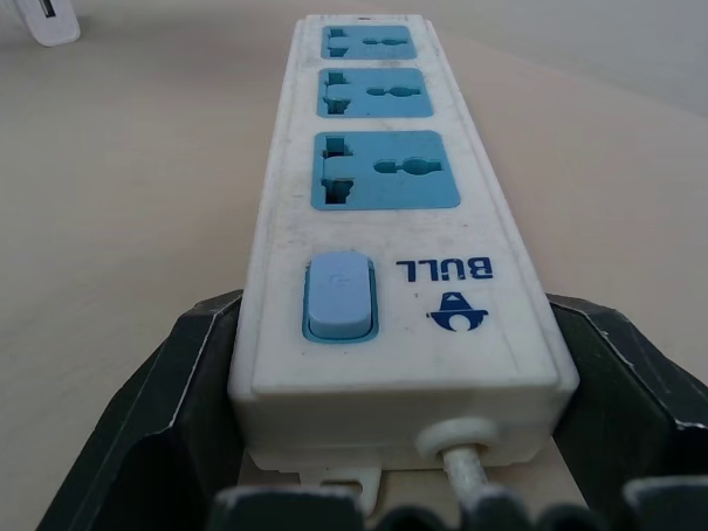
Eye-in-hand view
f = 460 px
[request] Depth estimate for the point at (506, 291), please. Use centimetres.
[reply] 8.1
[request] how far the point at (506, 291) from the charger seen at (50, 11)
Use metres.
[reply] 0.269
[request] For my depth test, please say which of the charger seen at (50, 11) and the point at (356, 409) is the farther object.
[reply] charger seen at (50, 11)
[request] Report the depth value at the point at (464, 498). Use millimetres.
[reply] 73
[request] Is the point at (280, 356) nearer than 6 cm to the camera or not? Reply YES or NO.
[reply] NO
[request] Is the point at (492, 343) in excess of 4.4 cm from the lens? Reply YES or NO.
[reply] YES
